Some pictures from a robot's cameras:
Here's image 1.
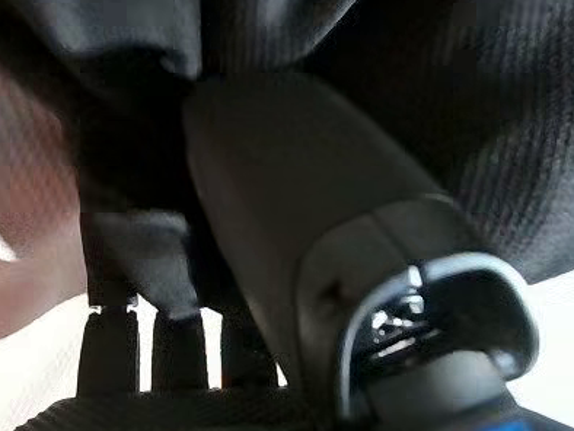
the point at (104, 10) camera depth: 6.7 centimetres.
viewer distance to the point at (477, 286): 5.5 centimetres.
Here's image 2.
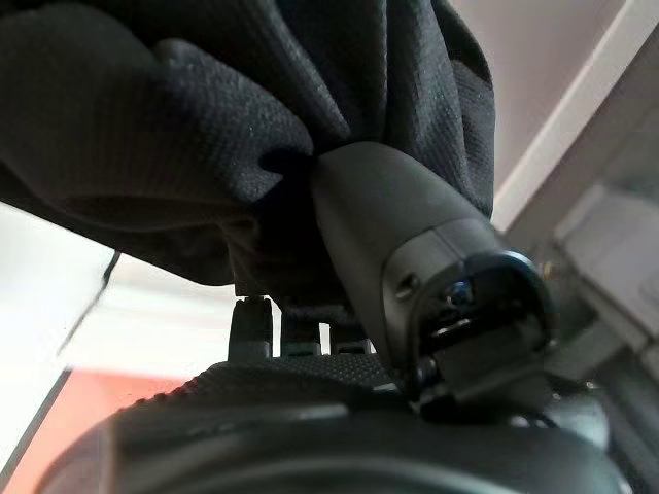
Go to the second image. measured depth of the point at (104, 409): 185.4 centimetres.
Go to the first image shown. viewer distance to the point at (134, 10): 6.9 centimetres.
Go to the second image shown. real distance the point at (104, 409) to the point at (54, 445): 26.8 centimetres.
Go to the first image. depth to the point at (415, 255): 5.1 centimetres.
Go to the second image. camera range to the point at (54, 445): 166.7 centimetres.
